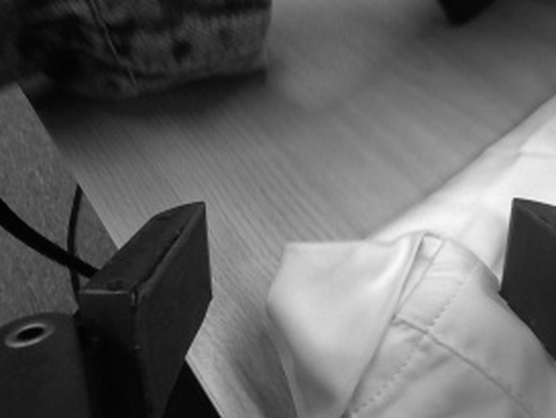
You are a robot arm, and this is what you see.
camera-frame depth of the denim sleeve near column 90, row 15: 11.9 cm
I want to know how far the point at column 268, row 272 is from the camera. 12.3 cm
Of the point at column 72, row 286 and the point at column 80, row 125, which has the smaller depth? The point at column 80, row 125
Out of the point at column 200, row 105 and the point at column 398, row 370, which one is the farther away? The point at column 200, row 105
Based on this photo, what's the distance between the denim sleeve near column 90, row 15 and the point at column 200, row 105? 4.8 cm
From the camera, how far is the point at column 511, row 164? 12.7 cm
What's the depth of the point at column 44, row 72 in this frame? 14.8 cm
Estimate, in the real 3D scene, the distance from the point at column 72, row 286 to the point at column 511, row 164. 82.5 cm
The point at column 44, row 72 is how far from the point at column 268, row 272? 9.9 cm
